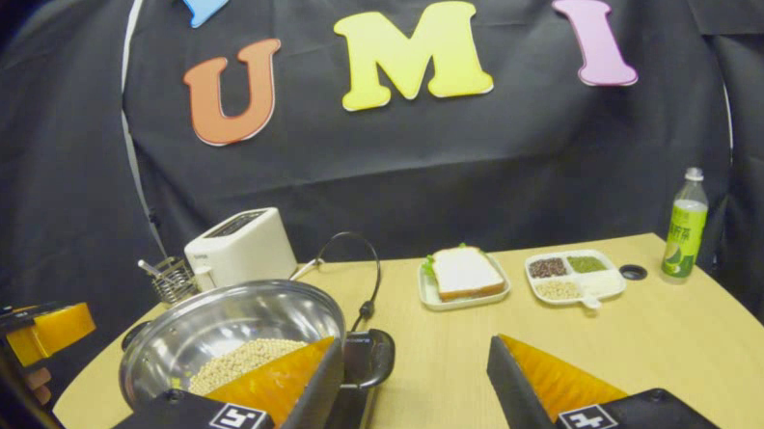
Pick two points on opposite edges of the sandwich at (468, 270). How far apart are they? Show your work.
Actual size ≈ 11.1 cm
Edges: (430, 276), (494, 267)
Apparent size = sqrt((494 - 430)^2 + (276 - 267)^2) = 65 px
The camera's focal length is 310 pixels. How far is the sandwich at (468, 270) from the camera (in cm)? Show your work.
Depth = focal length * actual size / apparent size = 310 * 11.1 / 65 = 52.9 cm
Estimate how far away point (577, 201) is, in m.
0.711
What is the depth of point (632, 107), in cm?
59.4
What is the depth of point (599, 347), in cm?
32.3
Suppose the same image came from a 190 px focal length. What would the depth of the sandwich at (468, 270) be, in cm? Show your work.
Depth = focal length * actual size / apparent size = 190 * 11.1 / 65 = 32.4 cm
